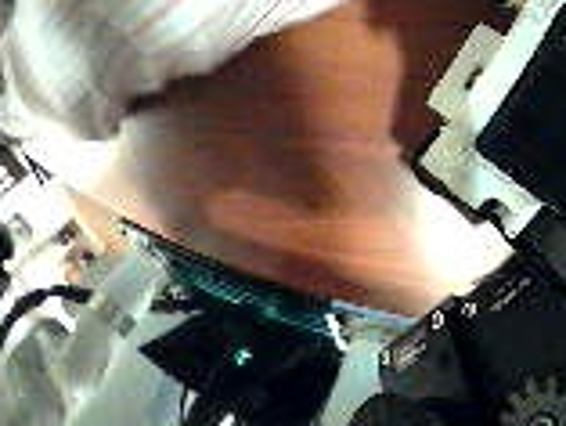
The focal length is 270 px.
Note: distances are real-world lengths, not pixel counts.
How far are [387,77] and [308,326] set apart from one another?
0.401 meters

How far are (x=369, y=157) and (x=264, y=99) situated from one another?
1.79 inches

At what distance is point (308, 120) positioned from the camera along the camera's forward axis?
0.096 metres

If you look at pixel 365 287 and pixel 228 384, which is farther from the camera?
pixel 228 384

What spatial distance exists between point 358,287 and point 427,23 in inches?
5.59

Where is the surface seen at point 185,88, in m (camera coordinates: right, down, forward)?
(-0.047, -0.055, 0.118)

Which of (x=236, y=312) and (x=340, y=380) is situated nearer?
(x=340, y=380)

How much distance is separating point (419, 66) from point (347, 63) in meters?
0.022

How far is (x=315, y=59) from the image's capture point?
0.255ft

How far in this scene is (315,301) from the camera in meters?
0.333

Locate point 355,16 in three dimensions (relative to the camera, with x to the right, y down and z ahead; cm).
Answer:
(1.8, -5.5, 6.2)

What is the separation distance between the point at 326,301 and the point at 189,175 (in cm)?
22.3

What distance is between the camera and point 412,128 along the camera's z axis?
0.076 meters

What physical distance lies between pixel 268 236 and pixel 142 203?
147mm

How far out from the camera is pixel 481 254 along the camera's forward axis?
0.316 ft

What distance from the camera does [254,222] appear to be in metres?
0.163

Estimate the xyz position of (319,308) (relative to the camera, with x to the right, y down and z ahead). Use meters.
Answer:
(0.041, 0.121, 0.342)

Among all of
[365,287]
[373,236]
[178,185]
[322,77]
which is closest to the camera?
[322,77]

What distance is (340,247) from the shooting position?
0.139 m

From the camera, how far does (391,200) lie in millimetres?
101

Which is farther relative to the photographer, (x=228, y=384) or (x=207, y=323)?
(x=207, y=323)

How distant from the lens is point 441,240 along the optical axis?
102 mm

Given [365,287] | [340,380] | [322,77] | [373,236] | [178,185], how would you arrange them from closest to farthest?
[322,77] < [373,236] < [365,287] < [178,185] < [340,380]
